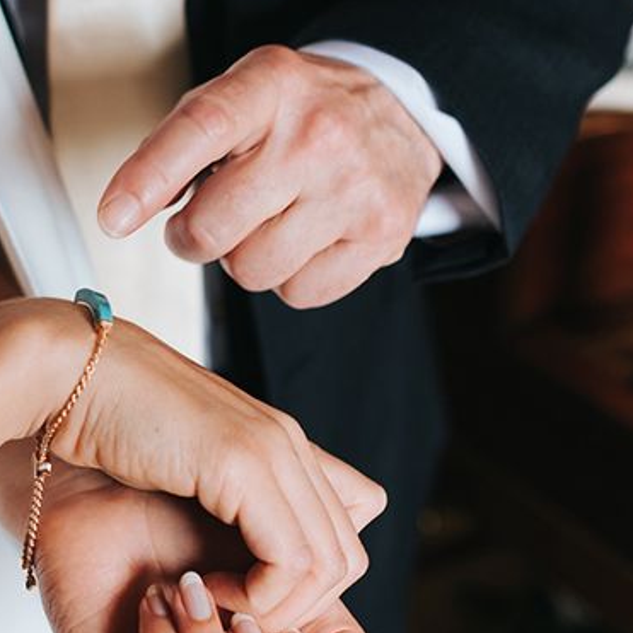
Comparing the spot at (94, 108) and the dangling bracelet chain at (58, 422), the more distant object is the spot at (94, 108).
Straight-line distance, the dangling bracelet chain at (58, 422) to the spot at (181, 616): 6 centimeters.
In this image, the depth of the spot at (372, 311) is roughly 79 centimeters.
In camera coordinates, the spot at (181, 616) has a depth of 52 centimeters.
